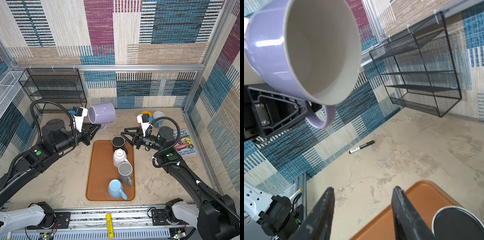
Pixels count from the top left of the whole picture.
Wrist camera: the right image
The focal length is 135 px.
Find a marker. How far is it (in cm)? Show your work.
Location: (361, 147)
Opposite edges: (349, 152), (374, 141)
Size in the image = √((374 - 349)² + (152 - 141)²) = 27 px
Actual size ≈ 14.6 cm
Depth = focal length · actual size / size in the image = 135 · 14.6 / 27 = 73.0 cm
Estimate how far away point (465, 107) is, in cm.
55.5
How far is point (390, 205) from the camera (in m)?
0.395
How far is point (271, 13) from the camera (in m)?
0.100
